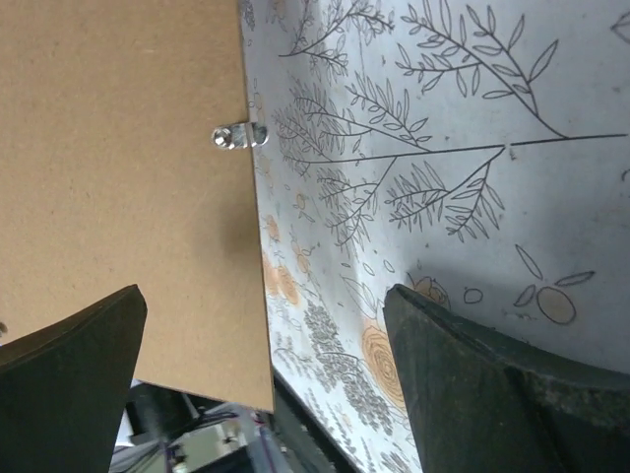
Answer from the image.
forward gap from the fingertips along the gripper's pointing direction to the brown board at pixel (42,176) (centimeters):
6.4
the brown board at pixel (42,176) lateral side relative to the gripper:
left
